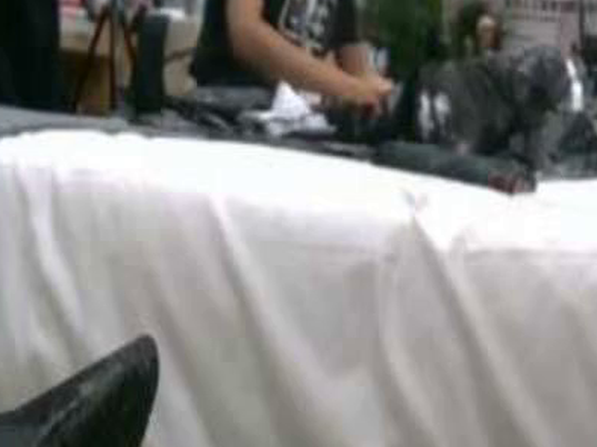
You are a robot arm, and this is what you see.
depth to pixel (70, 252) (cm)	55.5
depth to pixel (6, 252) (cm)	58.8
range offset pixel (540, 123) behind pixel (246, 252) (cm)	66.0
